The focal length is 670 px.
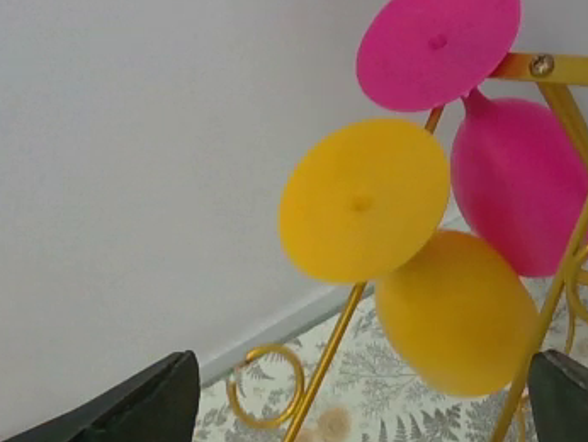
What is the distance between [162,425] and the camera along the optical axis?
4.82 inches

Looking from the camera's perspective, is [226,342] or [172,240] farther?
[226,342]

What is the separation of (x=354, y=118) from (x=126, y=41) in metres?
0.182

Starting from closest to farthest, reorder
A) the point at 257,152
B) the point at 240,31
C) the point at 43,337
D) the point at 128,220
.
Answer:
the point at 240,31
the point at 257,152
the point at 128,220
the point at 43,337

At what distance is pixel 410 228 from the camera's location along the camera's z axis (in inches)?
9.81

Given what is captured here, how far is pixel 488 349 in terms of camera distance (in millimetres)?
327

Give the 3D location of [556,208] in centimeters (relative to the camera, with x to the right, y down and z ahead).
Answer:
(13.6, -0.7, 33.4)

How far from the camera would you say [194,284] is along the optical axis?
0.680m

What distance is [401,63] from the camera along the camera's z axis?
0.289 metres

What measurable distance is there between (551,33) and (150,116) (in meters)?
0.315

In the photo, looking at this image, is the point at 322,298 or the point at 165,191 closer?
the point at 165,191

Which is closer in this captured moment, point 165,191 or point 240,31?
point 240,31

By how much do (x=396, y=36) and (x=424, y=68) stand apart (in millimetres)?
25

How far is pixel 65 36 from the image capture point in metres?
0.453

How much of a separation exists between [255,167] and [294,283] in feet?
0.593

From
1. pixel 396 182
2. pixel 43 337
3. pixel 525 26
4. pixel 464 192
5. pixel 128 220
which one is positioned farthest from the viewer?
pixel 43 337

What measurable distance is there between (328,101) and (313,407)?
31.6 centimetres

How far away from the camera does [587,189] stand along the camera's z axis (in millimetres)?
337

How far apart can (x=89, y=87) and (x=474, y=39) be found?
0.991 feet

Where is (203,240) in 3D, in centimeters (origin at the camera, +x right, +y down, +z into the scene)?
(-8.3, 1.9, 63.1)

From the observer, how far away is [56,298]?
659 mm

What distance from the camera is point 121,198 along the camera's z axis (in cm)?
57.1

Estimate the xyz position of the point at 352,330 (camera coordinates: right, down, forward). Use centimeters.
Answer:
(6.1, 11.4, 68.1)
